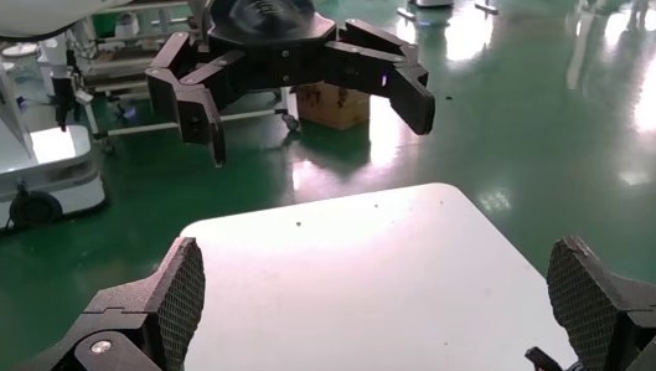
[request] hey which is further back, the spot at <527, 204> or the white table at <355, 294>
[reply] the spot at <527, 204>
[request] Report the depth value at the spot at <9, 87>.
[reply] 2.24 m
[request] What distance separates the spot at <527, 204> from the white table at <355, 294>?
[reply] 1.80 m
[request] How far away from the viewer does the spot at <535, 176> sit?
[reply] 2.62 m
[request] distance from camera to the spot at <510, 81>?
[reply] 3.76 m
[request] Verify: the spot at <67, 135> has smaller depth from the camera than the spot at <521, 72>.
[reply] yes
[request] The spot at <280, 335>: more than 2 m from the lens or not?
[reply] no
